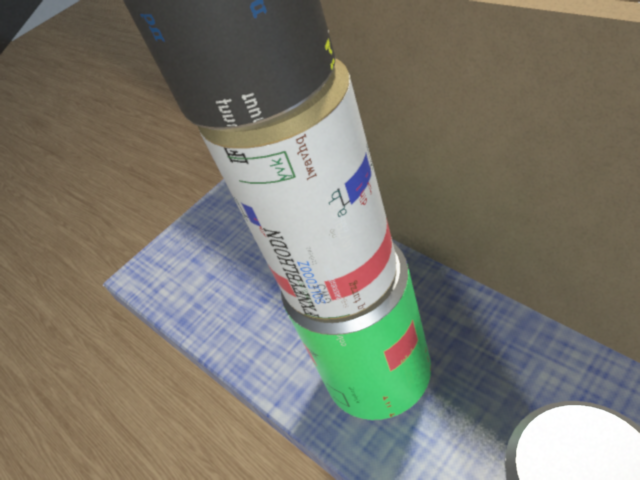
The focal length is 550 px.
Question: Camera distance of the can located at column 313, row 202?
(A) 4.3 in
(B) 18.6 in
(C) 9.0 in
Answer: C

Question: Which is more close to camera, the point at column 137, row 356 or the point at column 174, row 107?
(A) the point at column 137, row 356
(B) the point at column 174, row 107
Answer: A

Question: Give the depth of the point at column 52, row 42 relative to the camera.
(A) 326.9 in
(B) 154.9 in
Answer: B

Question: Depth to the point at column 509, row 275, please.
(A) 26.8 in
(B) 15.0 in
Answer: B

